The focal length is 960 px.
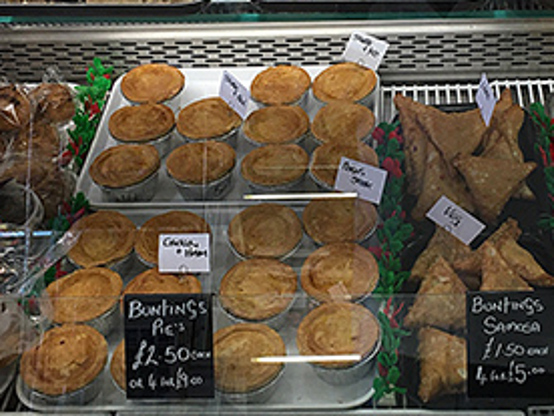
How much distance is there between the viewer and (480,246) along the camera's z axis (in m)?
2.32

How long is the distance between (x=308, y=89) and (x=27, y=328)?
965 millimetres

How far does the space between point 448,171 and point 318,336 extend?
24.5 inches

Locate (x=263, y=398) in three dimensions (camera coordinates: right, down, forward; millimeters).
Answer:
(-27, 423, 2158)

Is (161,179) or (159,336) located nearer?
(159,336)

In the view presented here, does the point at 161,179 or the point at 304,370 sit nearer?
the point at 304,370

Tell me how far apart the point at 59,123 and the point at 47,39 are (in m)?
0.24

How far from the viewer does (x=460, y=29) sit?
249cm

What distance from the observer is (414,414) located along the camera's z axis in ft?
6.84

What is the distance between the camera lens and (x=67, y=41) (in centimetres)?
277

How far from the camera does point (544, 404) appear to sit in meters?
2.03

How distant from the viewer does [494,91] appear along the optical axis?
2.62 metres

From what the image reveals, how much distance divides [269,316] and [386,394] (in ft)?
1.06

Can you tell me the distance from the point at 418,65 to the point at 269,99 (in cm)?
42

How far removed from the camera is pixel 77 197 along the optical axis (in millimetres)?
2567

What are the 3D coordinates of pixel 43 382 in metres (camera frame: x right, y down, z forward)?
(-0.52, 0.39, 2.20)

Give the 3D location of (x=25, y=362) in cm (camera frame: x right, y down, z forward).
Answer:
(-57, 35, 224)

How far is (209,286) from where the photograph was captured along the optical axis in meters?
2.32

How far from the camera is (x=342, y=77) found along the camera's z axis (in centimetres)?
265

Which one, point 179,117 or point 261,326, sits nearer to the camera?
point 261,326

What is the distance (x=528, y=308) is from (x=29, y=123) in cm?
151
